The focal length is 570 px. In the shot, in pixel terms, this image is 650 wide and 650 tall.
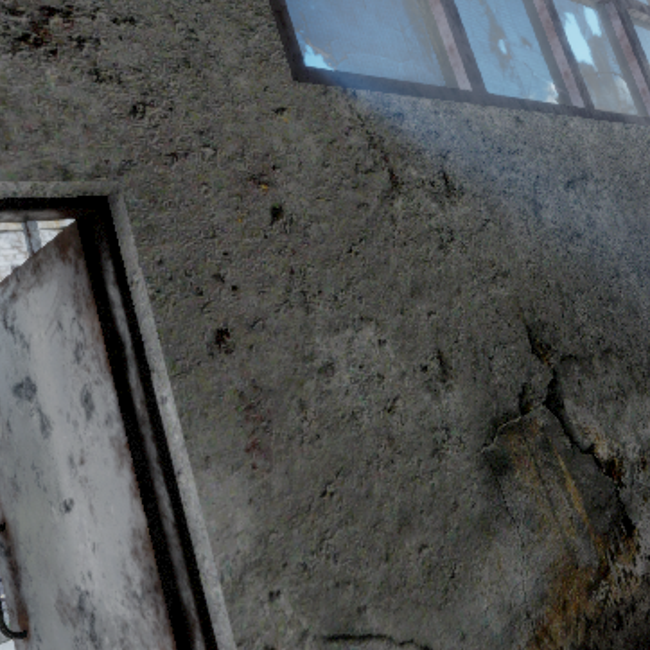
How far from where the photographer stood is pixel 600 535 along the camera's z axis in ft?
8.70

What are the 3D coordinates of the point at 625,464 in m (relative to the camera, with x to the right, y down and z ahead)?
(1.39, 0.64, 2.95)

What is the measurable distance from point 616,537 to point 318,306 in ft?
5.89

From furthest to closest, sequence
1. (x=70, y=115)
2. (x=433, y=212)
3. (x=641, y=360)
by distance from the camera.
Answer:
(x=641, y=360), (x=433, y=212), (x=70, y=115)

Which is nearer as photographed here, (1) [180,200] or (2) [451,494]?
(1) [180,200]

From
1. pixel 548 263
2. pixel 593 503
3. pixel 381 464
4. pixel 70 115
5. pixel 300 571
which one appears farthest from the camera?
pixel 548 263

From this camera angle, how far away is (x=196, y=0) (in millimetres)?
1898

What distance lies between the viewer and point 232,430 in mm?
1596

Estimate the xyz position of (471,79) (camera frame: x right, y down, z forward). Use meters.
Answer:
(0.74, -1.29, 3.07)

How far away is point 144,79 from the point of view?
1.68m

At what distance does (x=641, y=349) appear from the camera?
3395 millimetres

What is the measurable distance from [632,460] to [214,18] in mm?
2730

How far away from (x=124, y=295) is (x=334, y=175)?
37.3 inches

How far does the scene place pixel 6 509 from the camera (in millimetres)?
2159

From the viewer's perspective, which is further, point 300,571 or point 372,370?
point 372,370

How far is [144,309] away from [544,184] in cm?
243

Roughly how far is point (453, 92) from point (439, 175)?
0.62m

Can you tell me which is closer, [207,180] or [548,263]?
[207,180]

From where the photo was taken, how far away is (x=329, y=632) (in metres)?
1.65

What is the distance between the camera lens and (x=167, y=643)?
62.0 inches

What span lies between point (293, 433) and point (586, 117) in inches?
128

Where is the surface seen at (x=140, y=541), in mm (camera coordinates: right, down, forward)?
(-530, 611, 1603)

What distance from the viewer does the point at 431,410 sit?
7.08 feet
